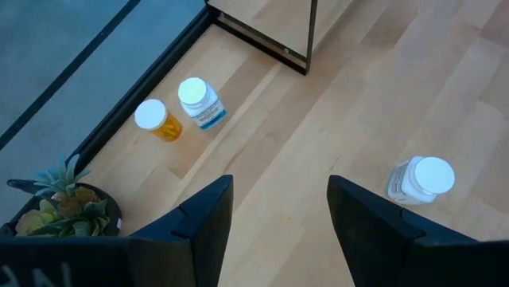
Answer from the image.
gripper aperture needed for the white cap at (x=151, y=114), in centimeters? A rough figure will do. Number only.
5
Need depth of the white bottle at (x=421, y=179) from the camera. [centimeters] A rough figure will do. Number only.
27
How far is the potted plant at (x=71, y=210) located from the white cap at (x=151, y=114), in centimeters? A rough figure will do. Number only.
15
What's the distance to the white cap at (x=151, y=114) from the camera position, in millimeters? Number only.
352
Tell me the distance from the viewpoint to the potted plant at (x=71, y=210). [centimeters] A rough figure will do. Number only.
29
